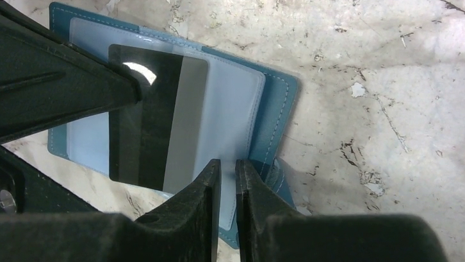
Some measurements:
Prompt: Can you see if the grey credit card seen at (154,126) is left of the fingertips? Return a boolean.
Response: true

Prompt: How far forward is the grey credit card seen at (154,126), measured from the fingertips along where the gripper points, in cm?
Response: 2.5 centimetres

